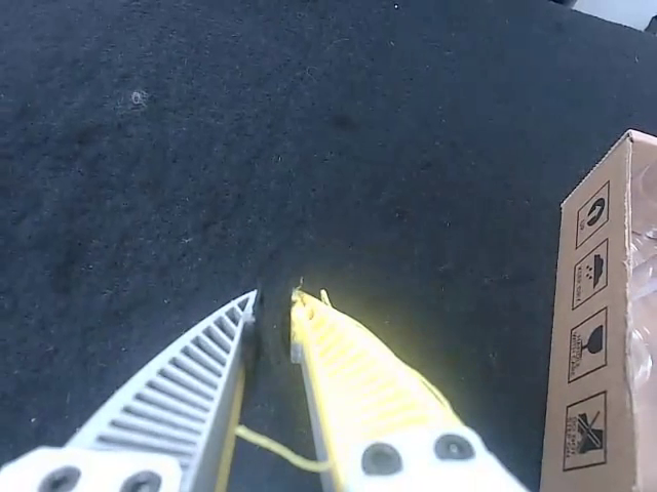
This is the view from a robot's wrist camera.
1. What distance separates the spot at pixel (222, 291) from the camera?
Maybe 24.4 cm.
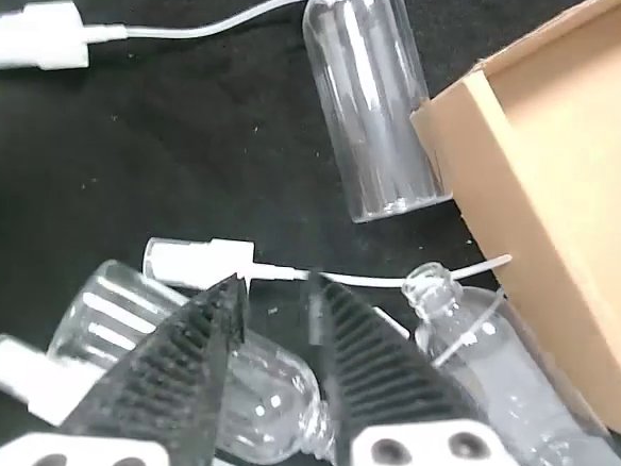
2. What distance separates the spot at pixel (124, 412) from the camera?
Maybe 8.8 cm.
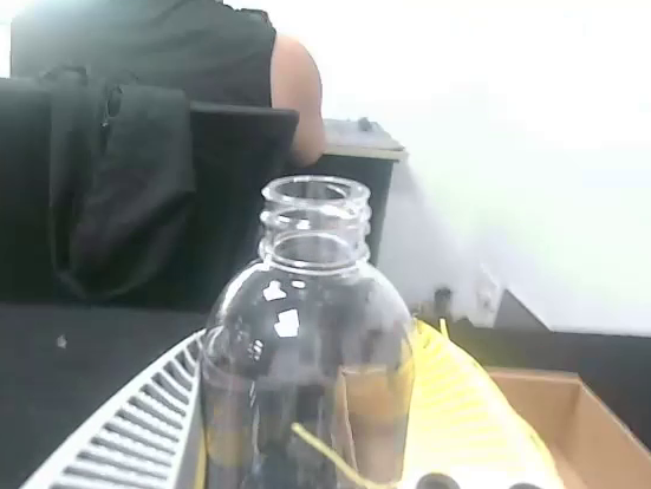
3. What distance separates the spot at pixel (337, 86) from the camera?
Maybe 151.2 cm.
